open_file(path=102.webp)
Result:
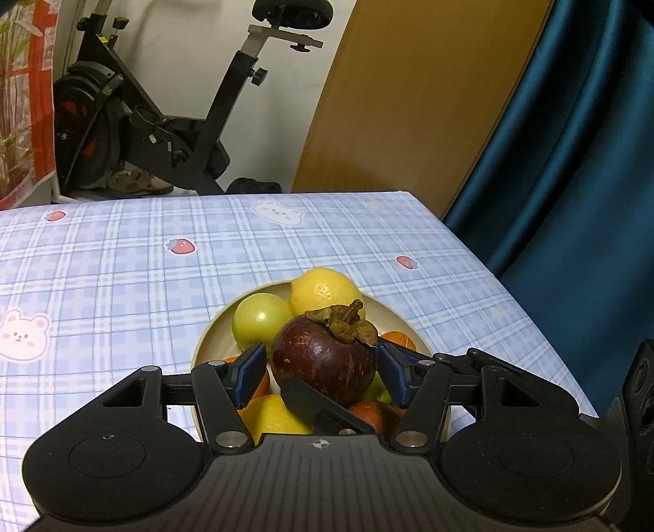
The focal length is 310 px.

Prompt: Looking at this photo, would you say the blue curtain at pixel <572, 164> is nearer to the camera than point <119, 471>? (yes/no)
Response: no

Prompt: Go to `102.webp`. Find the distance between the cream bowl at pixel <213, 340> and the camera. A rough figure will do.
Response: about 176 millimeters

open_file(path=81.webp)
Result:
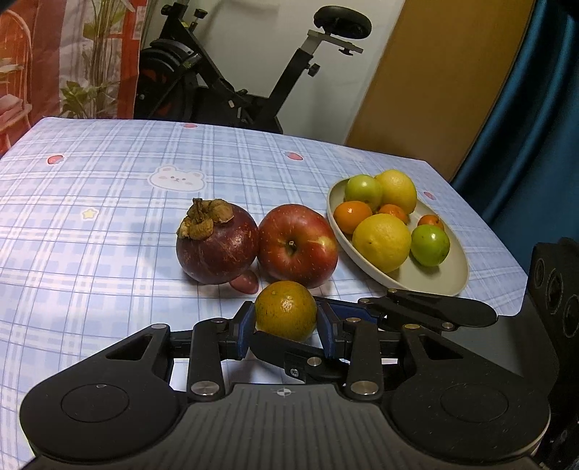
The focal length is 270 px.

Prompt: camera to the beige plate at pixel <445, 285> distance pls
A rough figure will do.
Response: about 259 millimeters

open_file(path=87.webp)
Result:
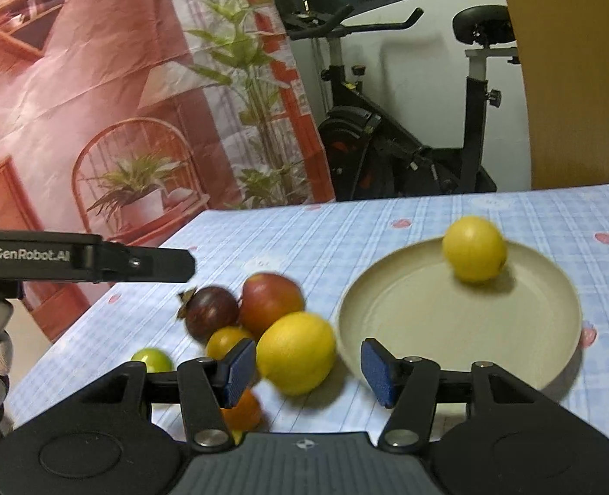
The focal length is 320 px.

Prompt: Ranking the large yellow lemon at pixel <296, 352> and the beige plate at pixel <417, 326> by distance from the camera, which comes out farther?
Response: the beige plate

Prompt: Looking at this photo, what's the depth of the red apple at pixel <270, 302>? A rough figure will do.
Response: about 256 millimeters

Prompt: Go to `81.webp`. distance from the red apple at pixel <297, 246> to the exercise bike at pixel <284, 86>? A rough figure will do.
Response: about 890 millimeters

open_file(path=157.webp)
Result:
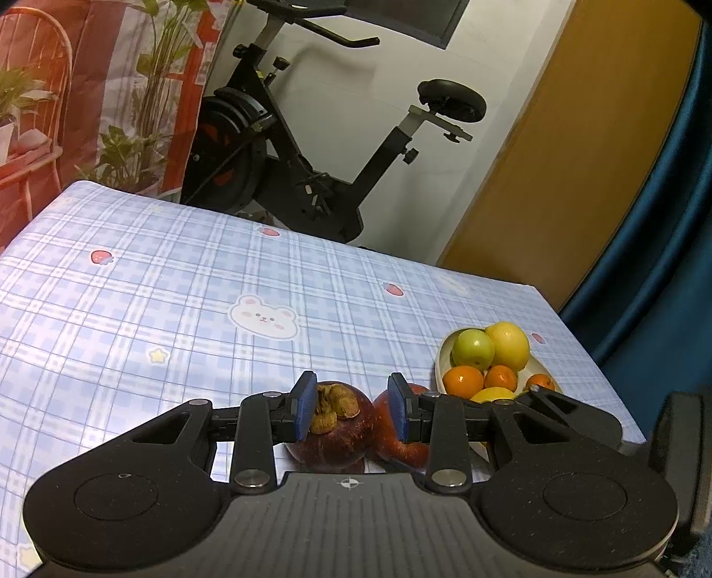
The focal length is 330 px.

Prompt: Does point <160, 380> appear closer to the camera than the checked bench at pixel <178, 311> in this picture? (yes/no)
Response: yes

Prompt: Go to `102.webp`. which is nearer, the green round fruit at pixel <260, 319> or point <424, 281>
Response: the green round fruit at pixel <260, 319>

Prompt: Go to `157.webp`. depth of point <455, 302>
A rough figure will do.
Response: about 462 millimeters

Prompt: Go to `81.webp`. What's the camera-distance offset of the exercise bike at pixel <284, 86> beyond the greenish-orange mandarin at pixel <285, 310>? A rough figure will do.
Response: about 724 millimeters

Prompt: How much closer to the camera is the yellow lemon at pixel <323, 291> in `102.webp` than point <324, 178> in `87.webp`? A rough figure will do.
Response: 1108 millimeters

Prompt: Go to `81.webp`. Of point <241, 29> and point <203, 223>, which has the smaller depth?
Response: point <203, 223>

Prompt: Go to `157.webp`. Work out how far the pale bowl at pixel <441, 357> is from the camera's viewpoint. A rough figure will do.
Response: about 318 millimeters

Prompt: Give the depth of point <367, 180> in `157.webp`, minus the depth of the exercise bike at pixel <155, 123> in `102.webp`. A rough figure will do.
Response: 388 millimeters

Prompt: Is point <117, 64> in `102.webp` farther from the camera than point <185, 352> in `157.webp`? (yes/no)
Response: yes

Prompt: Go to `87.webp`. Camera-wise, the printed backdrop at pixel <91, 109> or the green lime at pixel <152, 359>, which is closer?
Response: the green lime

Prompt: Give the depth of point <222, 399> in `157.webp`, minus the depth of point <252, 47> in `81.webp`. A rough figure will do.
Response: -791 millimeters

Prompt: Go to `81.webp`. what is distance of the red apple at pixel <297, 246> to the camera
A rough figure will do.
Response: about 198 millimeters

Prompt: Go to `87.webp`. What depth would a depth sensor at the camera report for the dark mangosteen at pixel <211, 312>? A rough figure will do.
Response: about 270 millimeters

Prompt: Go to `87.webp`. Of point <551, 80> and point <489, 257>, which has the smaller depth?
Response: point <489, 257>

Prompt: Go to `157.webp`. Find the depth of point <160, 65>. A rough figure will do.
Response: about 634 millimeters

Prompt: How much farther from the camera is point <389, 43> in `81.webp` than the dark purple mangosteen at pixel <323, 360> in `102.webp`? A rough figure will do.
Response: 340 millimeters

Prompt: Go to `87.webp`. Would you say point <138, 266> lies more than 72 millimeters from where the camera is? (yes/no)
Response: yes

